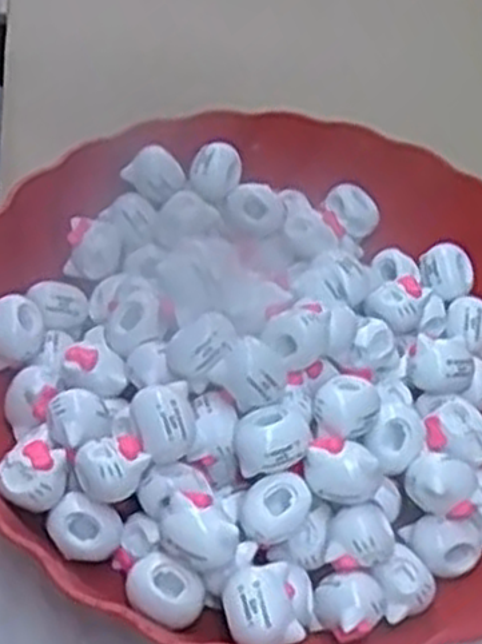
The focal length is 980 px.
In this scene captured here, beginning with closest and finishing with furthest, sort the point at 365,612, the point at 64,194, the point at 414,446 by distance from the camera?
1. the point at 365,612
2. the point at 414,446
3. the point at 64,194

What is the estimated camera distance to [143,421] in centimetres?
32.7

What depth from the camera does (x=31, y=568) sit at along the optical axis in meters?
0.33

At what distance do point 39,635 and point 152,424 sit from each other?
78mm

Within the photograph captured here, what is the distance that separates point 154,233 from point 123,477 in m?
0.13

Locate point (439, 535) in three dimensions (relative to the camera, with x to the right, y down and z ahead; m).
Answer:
(0.069, 0.074, 0.342)

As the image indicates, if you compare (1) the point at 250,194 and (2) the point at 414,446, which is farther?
(1) the point at 250,194

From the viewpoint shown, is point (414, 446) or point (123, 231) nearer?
point (414, 446)

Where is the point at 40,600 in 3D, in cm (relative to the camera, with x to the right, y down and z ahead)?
(-6.7, 9.3, 32.8)

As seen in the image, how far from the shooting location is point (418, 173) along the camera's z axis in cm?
43.4

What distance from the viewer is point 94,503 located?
1.064ft

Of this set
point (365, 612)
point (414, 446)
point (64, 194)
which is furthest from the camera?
point (64, 194)

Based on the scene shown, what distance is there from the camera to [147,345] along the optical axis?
35.4 cm

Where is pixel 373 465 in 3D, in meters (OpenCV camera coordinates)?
(0.044, 0.047, 0.326)

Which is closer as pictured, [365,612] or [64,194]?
[365,612]

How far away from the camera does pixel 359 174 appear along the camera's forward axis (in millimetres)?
444

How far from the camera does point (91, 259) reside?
405 mm

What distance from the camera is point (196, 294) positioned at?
354mm

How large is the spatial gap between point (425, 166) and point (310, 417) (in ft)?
0.47

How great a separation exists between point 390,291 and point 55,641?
18.1 cm

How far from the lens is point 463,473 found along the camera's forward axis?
0.34 meters

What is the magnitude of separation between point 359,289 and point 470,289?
0.185 ft
